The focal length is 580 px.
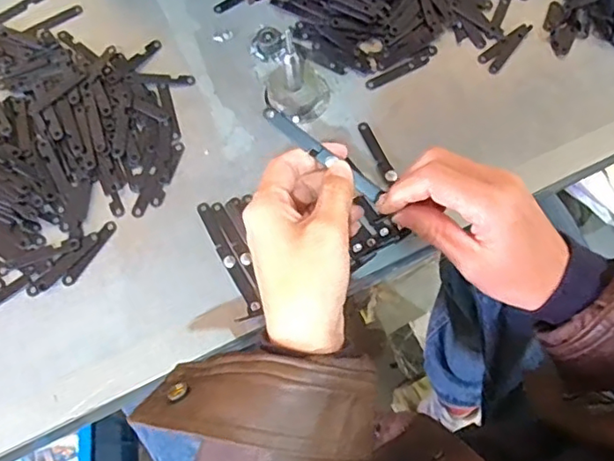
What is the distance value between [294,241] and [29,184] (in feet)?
0.763

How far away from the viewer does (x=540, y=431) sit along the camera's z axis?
1.338 ft

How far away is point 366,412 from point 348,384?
0.026m

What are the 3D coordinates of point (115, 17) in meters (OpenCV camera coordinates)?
(-0.154, -0.173, 0.483)

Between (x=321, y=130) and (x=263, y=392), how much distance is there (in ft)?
0.732

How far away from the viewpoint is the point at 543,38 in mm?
459

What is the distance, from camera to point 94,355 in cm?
38.9

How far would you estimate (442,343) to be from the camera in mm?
842

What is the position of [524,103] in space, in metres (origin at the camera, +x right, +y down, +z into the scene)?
(0.166, -0.096, 0.435)

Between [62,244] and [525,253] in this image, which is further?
[62,244]

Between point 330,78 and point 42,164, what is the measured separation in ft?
0.727

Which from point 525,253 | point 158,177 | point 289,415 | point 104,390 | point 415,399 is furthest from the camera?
point 415,399

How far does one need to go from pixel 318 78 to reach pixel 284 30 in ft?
0.171

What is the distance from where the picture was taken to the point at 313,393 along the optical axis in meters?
0.271

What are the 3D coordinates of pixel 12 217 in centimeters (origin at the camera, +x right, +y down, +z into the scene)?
(-20.5, -0.9, 42.0)

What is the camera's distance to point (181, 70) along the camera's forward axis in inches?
18.10

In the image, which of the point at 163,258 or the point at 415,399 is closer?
the point at 163,258

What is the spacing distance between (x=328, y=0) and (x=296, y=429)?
1.133ft

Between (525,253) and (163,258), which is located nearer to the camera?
(525,253)

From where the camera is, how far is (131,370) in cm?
38.5

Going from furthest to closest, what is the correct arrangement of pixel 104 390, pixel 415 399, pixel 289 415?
pixel 415 399, pixel 104 390, pixel 289 415

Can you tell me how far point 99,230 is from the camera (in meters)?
0.418

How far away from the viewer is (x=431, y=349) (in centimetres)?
86.6
